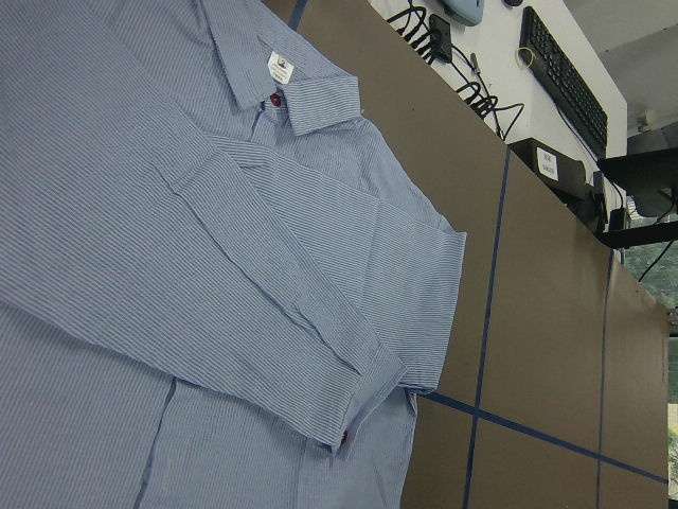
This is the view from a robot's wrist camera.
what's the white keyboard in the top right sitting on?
the keyboard is black, and it's on a white surface

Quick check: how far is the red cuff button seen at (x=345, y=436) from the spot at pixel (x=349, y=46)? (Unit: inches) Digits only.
16.0

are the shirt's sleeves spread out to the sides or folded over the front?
folded over the front

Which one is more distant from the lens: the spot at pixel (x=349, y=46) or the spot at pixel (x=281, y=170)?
spot at pixel (x=349, y=46)

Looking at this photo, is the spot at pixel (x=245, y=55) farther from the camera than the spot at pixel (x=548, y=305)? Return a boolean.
false

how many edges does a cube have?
twelve

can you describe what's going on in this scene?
a striped garment is laid out on a brown surface marked with dark blue lines, with its sleeves laid across it. beyond the edge there's a white surface with a keyboard, coiled black cables and some other dark equipment.

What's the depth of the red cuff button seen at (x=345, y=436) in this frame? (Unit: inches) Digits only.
18.2

